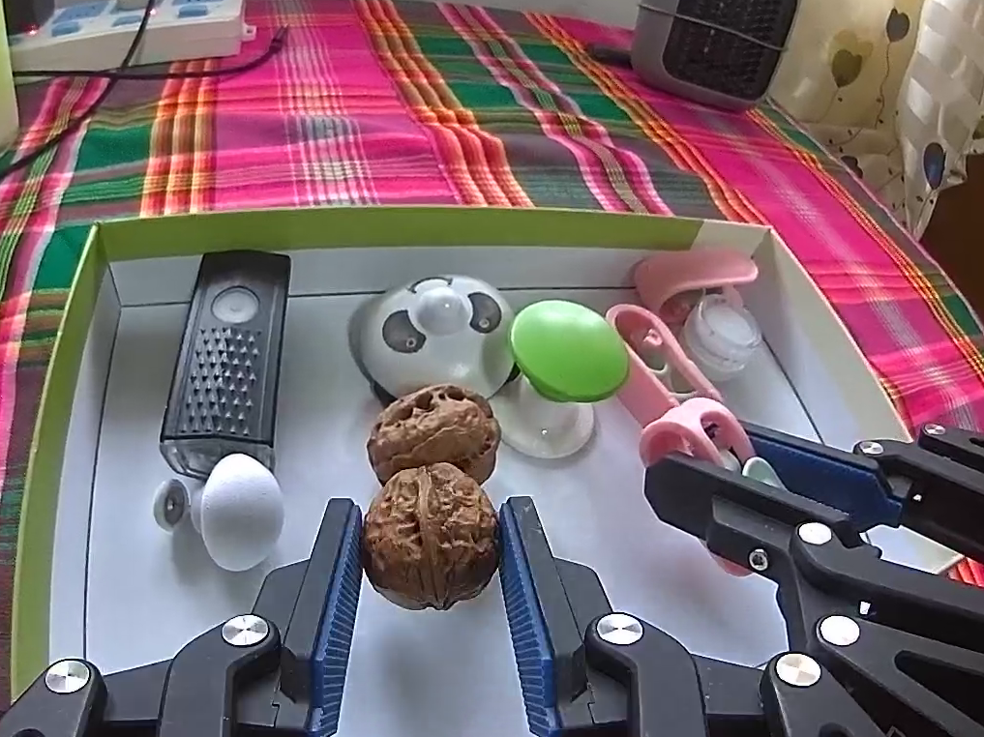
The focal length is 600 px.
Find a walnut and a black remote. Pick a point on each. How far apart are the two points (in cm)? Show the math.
Walnut: at (431, 546), depth ≈ 10.6 cm
Black remote: at (222, 407), depth ≈ 13.2 cm
Difference in the image plane ≈ 5.4 cm
Depth difference = 13.2 − 10.6 = 2.6 cm
Total distance = √(difference in the image plane² + depth difference²) = √(5.4² + 2.6²) = 6.0 cm
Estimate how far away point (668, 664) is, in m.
0.069
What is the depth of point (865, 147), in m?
0.556
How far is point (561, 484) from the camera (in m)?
0.159
